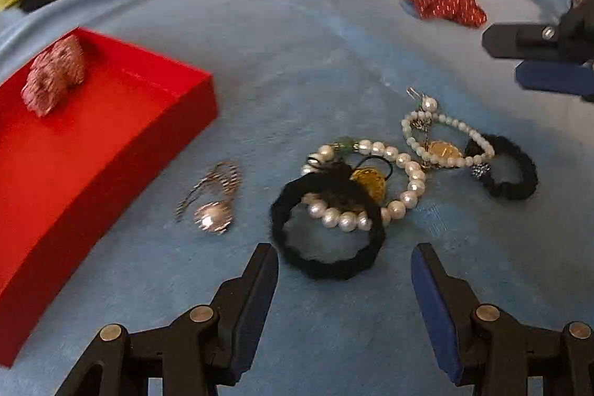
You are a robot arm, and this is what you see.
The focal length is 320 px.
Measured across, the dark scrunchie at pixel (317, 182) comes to 6 centimeters.
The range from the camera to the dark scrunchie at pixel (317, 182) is 17 centimeters.
